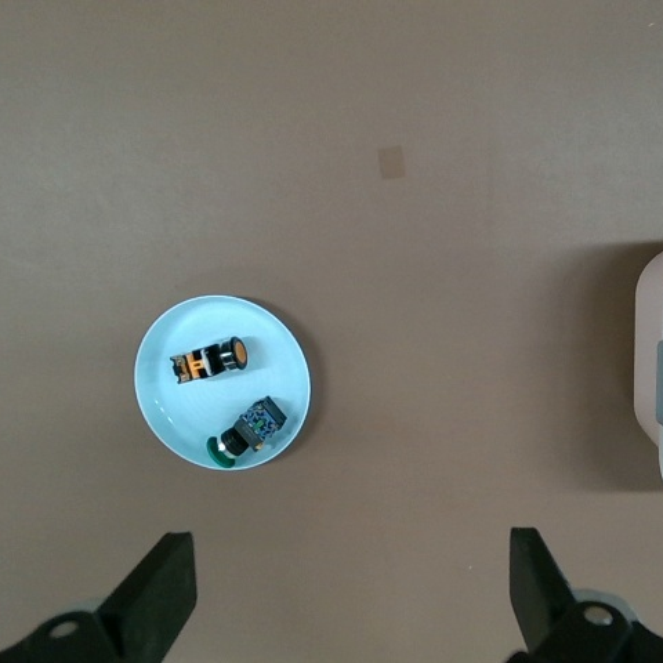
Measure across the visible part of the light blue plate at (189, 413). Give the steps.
Physical size ~ 18.5 cm
Opposite edges: (134, 382), (310, 382)
Apparent size = 310 - 134 = 176 px
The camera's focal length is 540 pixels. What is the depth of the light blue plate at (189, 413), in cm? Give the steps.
Distance = focal length * physical size / apparent size = 540 * 18.5 / 176 = 56.8 cm
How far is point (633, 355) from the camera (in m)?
0.532
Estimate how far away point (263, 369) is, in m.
0.559
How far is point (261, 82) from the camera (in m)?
0.513
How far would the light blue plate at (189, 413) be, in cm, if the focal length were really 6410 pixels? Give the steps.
Distance = focal length * physical size / apparent size = 6410 * 18.5 / 176 = 673.8 cm
